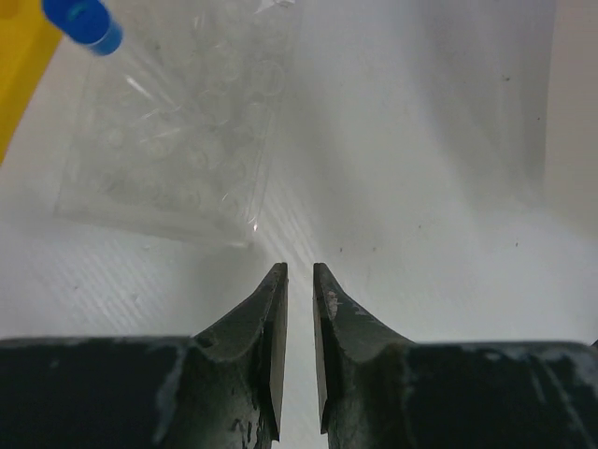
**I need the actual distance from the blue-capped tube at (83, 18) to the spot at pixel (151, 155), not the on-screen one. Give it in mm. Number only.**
83

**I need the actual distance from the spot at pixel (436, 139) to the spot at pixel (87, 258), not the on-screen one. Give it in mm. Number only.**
199

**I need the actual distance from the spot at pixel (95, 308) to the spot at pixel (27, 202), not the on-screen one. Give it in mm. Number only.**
54

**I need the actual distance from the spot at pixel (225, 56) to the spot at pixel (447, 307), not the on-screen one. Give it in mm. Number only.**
192

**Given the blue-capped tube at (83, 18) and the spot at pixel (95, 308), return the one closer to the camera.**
blue-capped tube at (83, 18)

